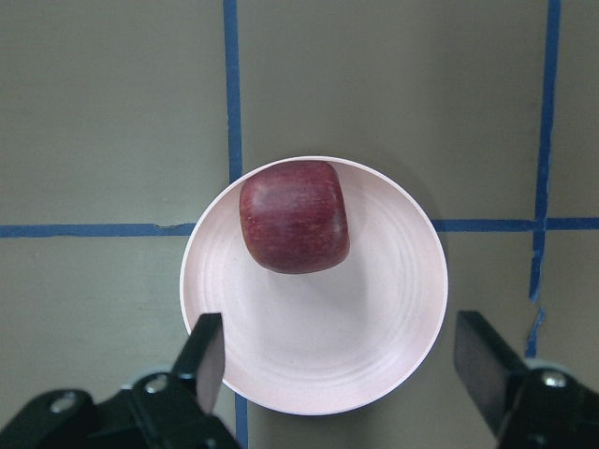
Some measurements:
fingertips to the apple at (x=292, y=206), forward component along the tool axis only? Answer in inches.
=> About 4 in
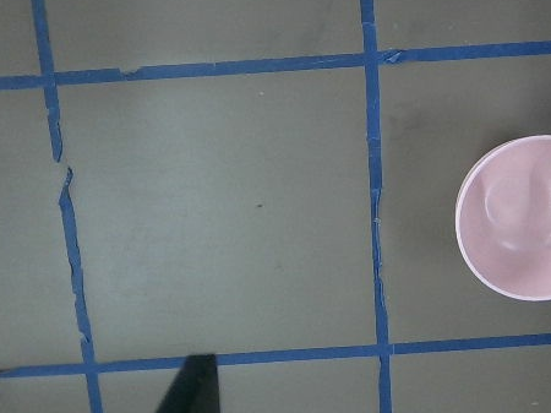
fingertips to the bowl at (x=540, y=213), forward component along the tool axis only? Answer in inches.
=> About 11 in
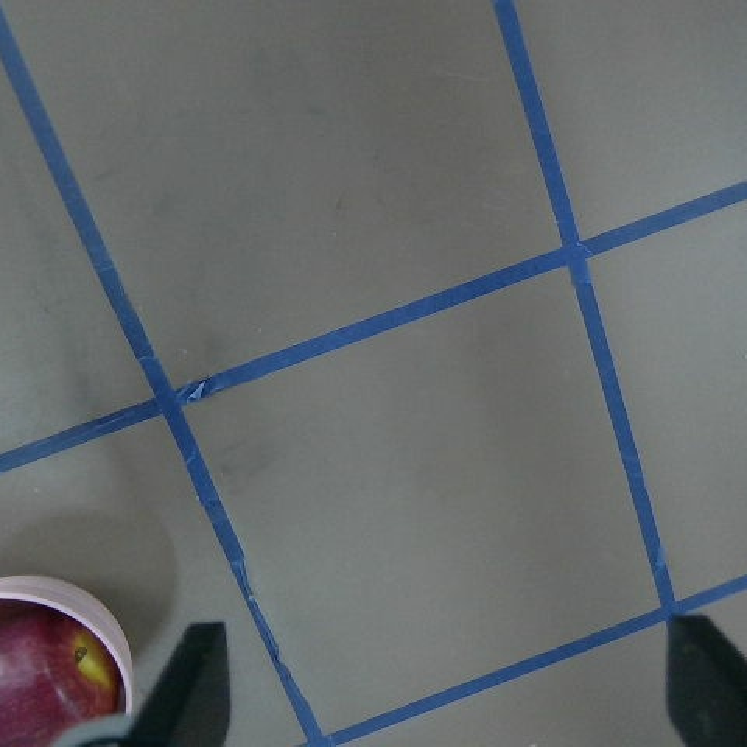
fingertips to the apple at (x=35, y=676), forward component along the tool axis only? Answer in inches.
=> About 7 in
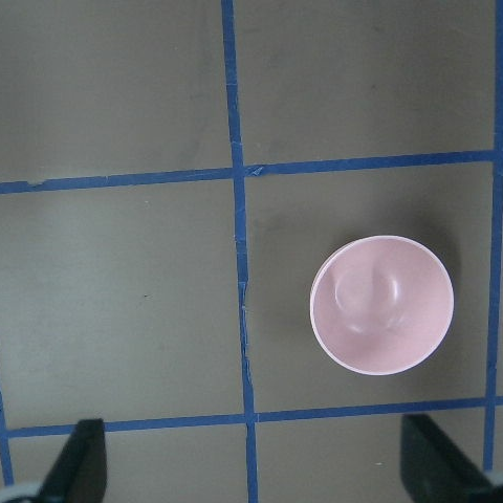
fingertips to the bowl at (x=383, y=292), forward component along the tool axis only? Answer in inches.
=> About 12 in
